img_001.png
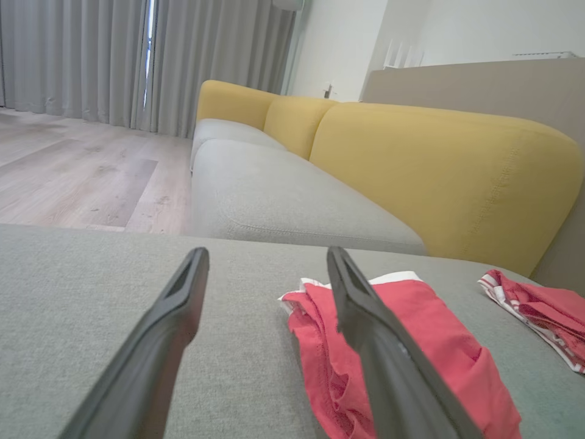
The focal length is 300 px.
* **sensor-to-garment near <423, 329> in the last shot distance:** 248 mm
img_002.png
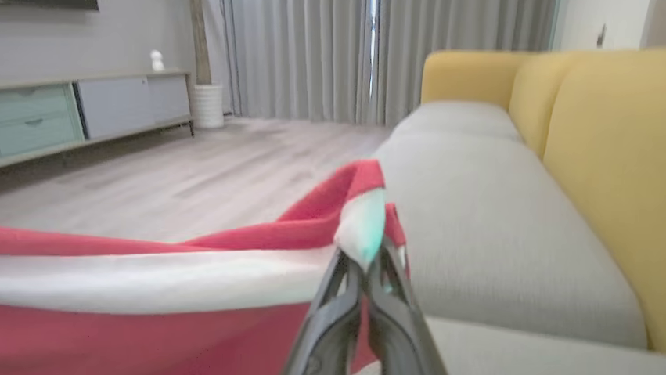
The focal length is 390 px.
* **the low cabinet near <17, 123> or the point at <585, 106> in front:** the point at <585, 106>
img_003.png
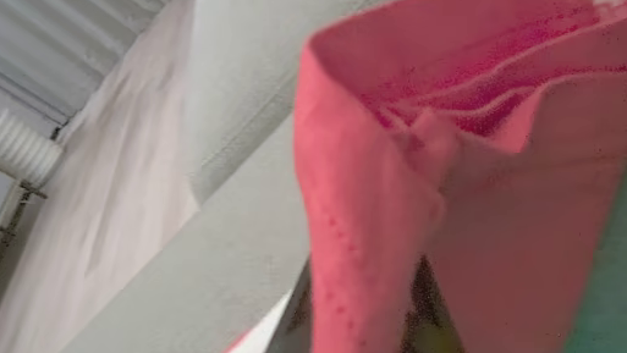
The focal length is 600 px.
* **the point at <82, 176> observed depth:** 2690 mm
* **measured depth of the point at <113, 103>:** 3134 mm
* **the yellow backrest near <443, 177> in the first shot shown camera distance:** 849 mm
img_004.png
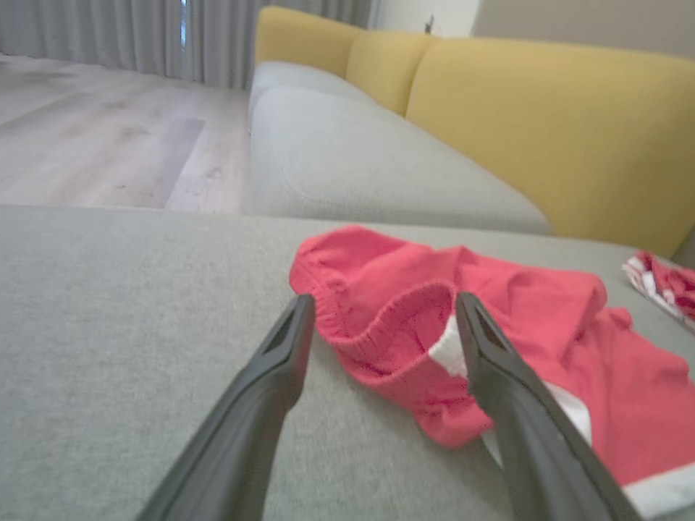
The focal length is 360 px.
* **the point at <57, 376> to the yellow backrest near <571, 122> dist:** 893 mm
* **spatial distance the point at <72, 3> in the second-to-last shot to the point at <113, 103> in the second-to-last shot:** 885 mm
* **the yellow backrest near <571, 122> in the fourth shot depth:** 718 mm
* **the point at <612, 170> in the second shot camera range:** 738 mm
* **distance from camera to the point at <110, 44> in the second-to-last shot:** 3768 mm
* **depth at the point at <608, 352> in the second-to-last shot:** 122 mm
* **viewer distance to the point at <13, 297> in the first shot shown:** 220 mm
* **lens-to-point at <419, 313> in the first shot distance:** 264 mm
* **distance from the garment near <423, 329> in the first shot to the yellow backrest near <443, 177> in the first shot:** 702 mm
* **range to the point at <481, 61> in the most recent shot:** 1057 mm
